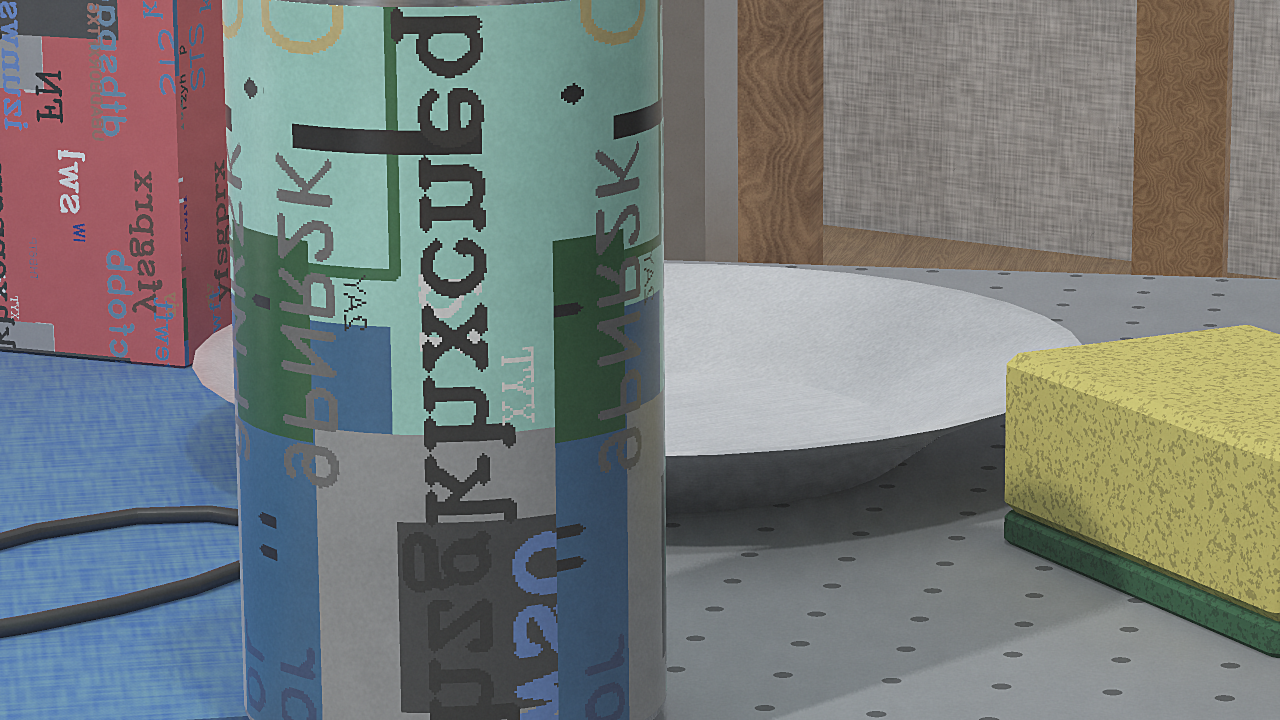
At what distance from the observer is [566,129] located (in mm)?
551

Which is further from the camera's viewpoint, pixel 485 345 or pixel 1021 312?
pixel 1021 312

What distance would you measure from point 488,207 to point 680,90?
9.278ft

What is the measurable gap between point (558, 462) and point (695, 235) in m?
2.84

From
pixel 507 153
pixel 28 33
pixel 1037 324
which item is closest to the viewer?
pixel 507 153

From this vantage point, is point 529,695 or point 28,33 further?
point 28,33

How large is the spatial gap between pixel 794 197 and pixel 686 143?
2.177 ft

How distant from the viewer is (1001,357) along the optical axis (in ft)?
2.57

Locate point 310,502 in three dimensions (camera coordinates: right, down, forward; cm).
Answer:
(-4.9, 2.1, 56.3)

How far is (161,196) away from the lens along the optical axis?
33.08 inches

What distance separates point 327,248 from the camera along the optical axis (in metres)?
0.55

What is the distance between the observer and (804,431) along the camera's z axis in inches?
30.27

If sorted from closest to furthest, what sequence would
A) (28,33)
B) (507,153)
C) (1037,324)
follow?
(507,153), (1037,324), (28,33)

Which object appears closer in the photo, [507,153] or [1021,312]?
[507,153]

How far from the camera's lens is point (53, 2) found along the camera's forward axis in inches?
33.12

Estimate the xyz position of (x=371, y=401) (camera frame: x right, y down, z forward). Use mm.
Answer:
(-39, 6, 555)

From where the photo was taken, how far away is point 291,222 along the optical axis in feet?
1.82

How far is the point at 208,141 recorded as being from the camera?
0.85 m

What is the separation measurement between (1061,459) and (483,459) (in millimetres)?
159

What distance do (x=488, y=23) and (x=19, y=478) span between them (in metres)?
0.24

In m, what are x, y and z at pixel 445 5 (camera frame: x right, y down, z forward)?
(-0.028, -0.050, 0.541)

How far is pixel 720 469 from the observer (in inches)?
27.53

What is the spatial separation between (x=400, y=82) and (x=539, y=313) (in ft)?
0.13
